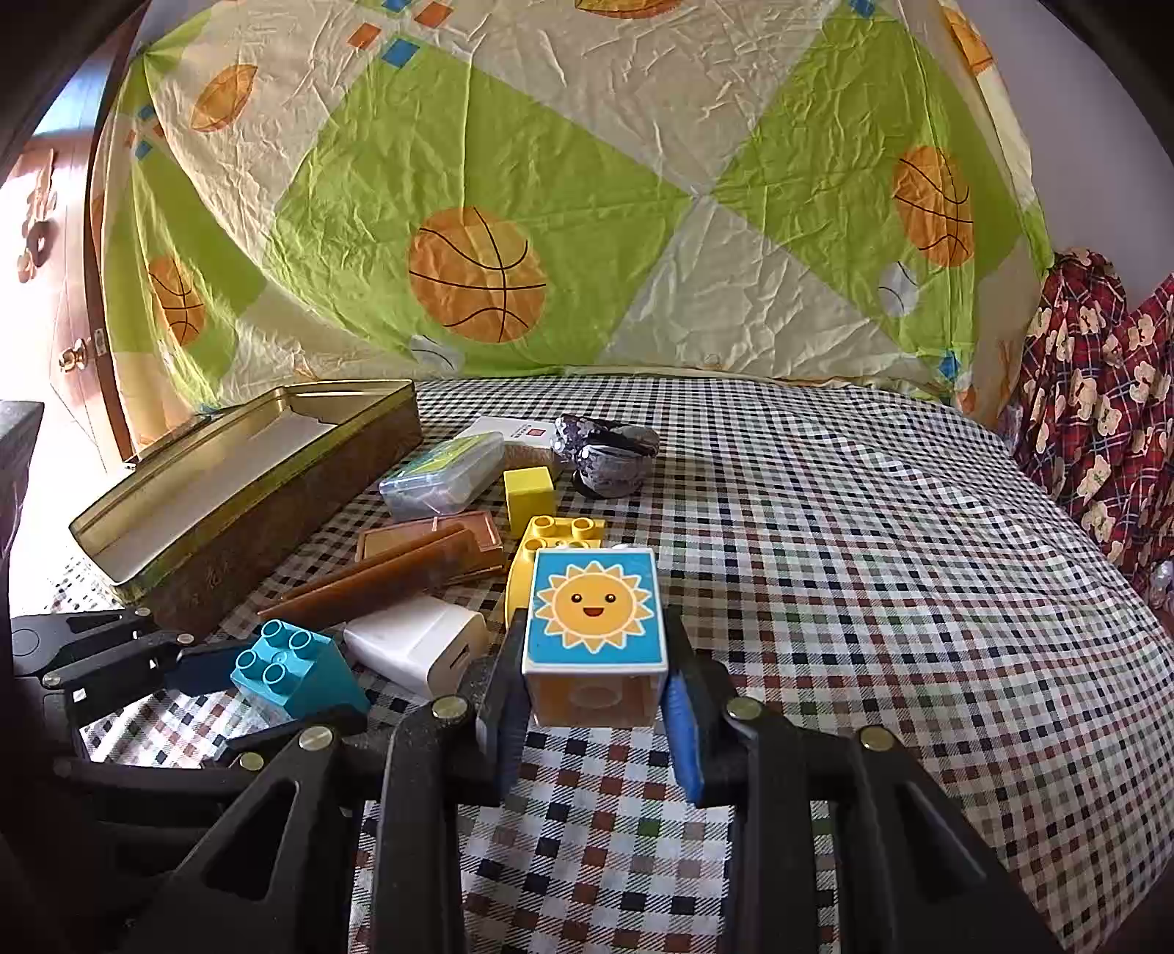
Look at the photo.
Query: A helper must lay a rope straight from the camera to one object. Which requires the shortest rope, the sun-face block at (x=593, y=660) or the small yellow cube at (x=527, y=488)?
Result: the sun-face block
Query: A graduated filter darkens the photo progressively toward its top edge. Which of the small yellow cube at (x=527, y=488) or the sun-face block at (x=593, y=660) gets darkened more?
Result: the small yellow cube
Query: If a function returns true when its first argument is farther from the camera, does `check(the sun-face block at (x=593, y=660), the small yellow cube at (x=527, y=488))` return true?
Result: no
